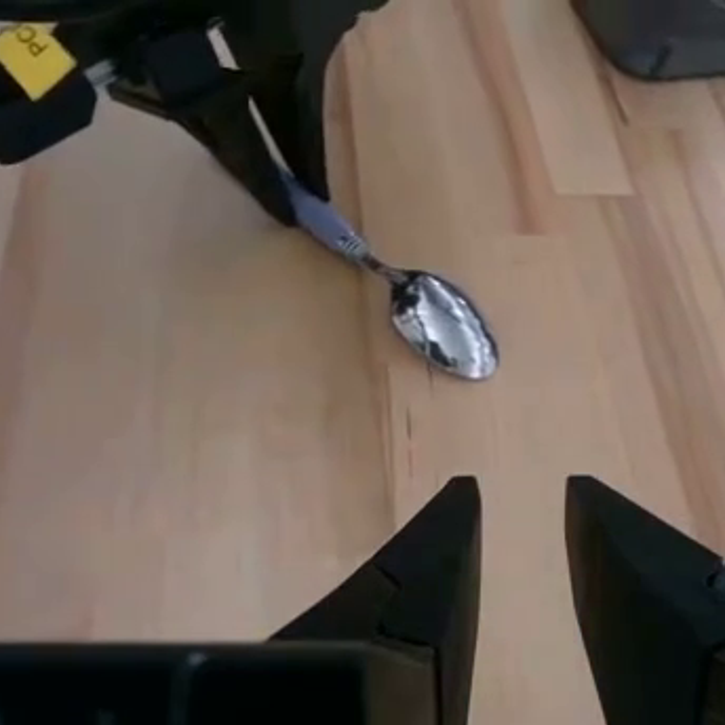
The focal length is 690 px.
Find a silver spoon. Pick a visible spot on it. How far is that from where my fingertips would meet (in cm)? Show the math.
Where the fingertips would meet: at (532, 500), depth: about 10.9 cm
Silver spoon: at (437, 317), depth: about 26.9 cm
Ahead = object depth - fingertip depth = 26.9 - 10.9 = 16.0 cm
Right of the fingertips: about -2.2 cm
Down from the fingertips: about -4.5 cm
Distance = sqrt(ahead^2 + right^2 + down^2) = sqrt(16.0^2 + (-2.2)^2 + (-4.5)^2) = 16.8 cm
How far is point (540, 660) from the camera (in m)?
0.221
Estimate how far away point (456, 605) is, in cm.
6.9
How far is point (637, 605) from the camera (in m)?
0.080
